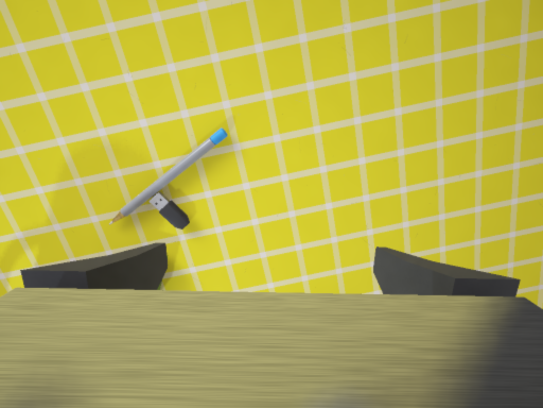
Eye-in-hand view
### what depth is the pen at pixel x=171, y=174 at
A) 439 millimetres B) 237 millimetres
B) 237 millimetres

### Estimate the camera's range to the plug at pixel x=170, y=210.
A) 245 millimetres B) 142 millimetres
A) 245 millimetres

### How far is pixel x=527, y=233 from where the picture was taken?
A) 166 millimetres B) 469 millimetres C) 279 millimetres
C) 279 millimetres

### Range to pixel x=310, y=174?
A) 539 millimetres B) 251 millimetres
B) 251 millimetres

